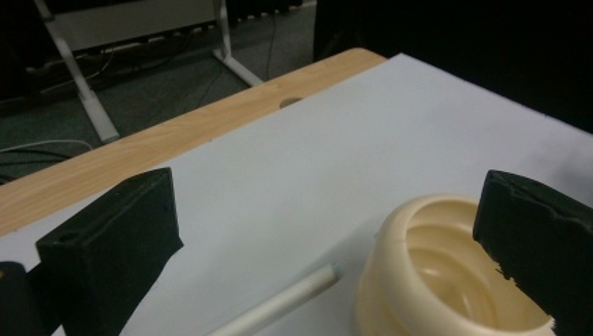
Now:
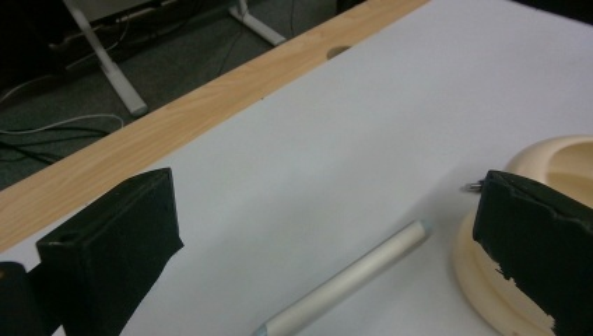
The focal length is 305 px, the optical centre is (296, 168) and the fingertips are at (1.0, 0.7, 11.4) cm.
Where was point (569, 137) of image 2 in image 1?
[440, 195]
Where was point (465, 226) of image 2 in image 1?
[365, 272]
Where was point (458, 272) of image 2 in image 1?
[356, 314]
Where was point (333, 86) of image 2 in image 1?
[277, 133]
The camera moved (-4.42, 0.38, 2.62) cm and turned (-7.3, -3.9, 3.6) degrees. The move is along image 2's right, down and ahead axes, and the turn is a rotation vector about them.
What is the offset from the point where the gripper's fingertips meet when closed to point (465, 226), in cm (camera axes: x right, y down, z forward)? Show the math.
Same point in image 1: (365, 272)
Lens distortion: small
With the camera's turn undone = (365, 272) rotated by (7.3, 3.9, -3.6) degrees = (390, 227)
Shift in x = 390 - 465 = -75 px
Pixels from centre = 390 - 296 = 94 px
Depth = (focal length × move right - pixels from centre × move ahead) / shift = (305 × (-4.42) - 94 × 2.62) / (-75) = (-1348.1 - 246.28) / (-75) = -1594.38 / (-75) = 21.3 cm
Right of the camera = (x - centre x) × depth / focal length = (465 - 296) × 21.3 / 305 = 11.8 cm
Down from the camera = (y - centre y) × depth / focal length = (226 - 168) × 21.3 / 305 = 4.1 cm
Offset = (right, down, depth) - fingertips = (11.8, 4.1, 21.3) - (1.0, 0.7, 11.4) = (10.8, 3.4, 9.9) cm
Between the fingers? no
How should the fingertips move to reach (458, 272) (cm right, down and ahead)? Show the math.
Same point in image 1: (356, 314)
Lens distortion: small
With the camera's turn undone = (356, 314) rotated by (7.3, 3.9, -3.6) degrees = (382, 266)
Shift in x = 382 - 458 = -76 px
Pixels from centre = 382 - 296 = 86 px
Depth = (focal length × move right - pixels from centre × move ahead) / shift = (305 × (-4.42) - 86 × 2.62) / (-76) = (-1348.1 - 225.32) / (-76) = -1573.42 / (-76) = 20.7 cm
Right of the camera = (x - centre x) × depth / focal length = (458 - 296) × 20.7 / 305 = 11.0 cm
Down from the camera = (y - centre y) × depth / focal length = (272 - 168) × 20.7 / 305 = 7.1 cm
Offset = (right, down, depth) - fingertips = (11.0, 7.1, 20.7) - (1.0, 0.7, 11.4) = (10.0, 6.4, 9.3) cm
Between the fingers? no
